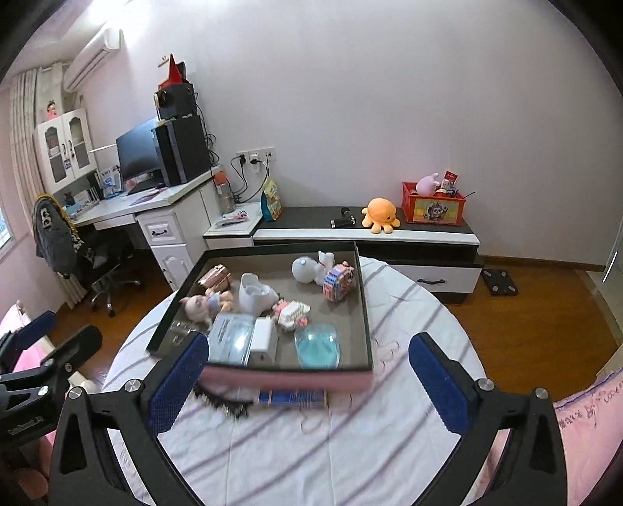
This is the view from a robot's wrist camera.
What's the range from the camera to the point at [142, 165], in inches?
49.7 in.
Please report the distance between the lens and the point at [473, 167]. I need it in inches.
42.5 in.
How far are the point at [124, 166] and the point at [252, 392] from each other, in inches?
74.1 in.
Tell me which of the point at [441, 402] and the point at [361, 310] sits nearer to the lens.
The point at [441, 402].
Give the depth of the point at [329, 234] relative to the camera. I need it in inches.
45.0 in.
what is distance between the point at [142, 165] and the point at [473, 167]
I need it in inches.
83.9 in.
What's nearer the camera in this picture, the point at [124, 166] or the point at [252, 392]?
The point at [252, 392].
